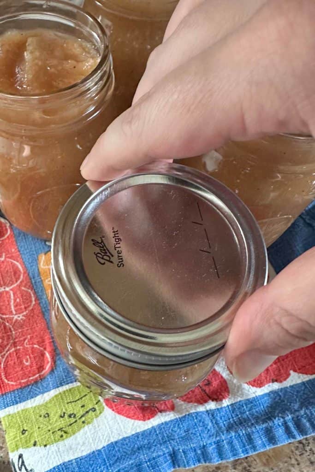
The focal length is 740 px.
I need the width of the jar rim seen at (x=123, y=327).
0.072 m
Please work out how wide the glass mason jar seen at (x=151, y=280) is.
0.067 m
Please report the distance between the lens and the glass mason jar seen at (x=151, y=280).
0.248 m
